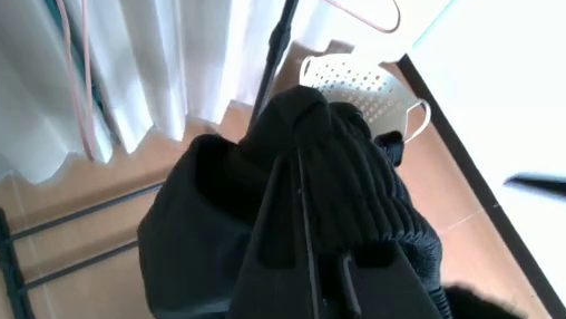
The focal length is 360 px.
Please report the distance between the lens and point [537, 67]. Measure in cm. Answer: 122.9cm
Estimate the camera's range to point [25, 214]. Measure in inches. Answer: 45.6in
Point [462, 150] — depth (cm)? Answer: 160.6cm
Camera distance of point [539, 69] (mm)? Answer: 1223mm
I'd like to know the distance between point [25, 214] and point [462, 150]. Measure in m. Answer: 1.704m
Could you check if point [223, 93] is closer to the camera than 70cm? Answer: no
